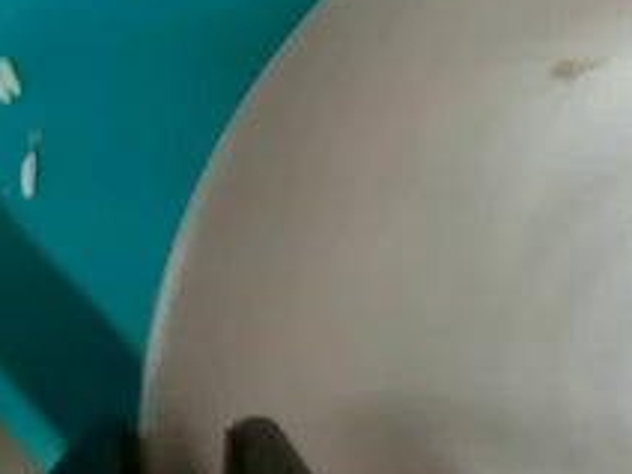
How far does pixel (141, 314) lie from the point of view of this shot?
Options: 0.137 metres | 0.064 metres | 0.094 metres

0.137 metres

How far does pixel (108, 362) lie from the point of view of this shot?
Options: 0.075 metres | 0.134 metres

0.134 metres

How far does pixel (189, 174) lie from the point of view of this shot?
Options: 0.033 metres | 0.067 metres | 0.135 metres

0.135 metres

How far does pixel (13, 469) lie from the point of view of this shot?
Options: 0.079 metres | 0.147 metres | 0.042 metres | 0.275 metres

0.147 metres

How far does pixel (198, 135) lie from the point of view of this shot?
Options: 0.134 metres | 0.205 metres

0.134 metres

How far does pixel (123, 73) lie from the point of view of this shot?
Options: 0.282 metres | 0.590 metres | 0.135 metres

0.135 metres

